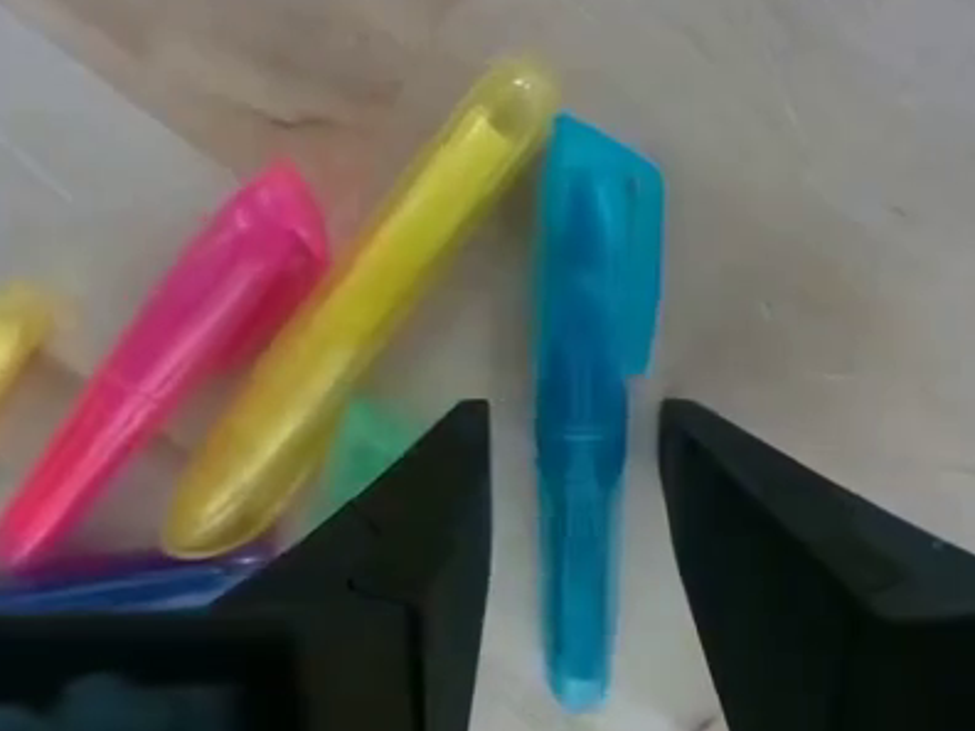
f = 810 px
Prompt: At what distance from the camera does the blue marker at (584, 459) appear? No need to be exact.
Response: 10cm

